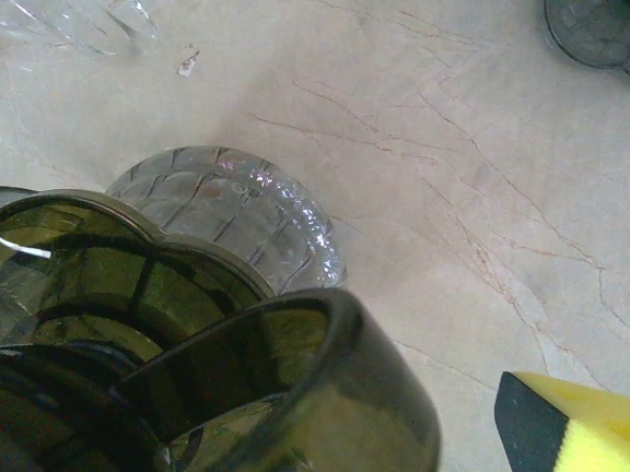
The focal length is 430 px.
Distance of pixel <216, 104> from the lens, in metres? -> Pixel <216, 104> lies at roughly 0.177 metres from the camera.
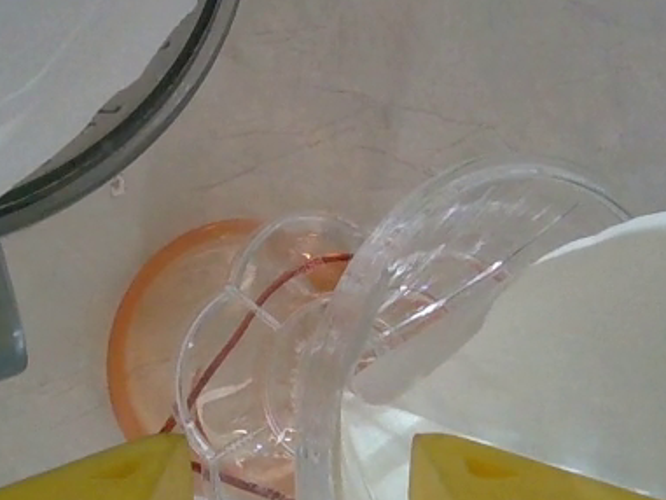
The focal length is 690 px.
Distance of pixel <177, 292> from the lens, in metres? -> Pixel <177, 292> lies at roughly 0.263 metres from the camera.
